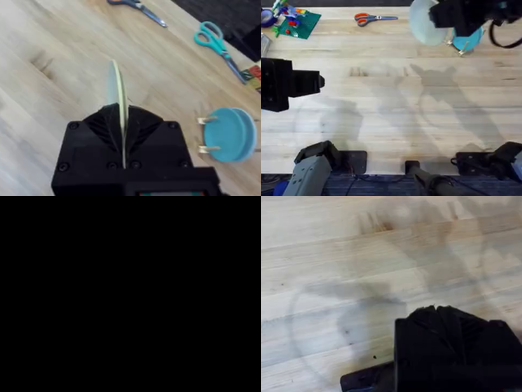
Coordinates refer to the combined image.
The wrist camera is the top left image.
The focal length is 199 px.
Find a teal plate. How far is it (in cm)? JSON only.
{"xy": [223, 133], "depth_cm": 42.7}
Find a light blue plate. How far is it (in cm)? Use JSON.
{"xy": [247, 128], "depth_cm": 39.2}
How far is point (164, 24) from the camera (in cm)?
56.1
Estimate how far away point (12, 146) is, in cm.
44.3
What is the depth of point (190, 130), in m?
0.49
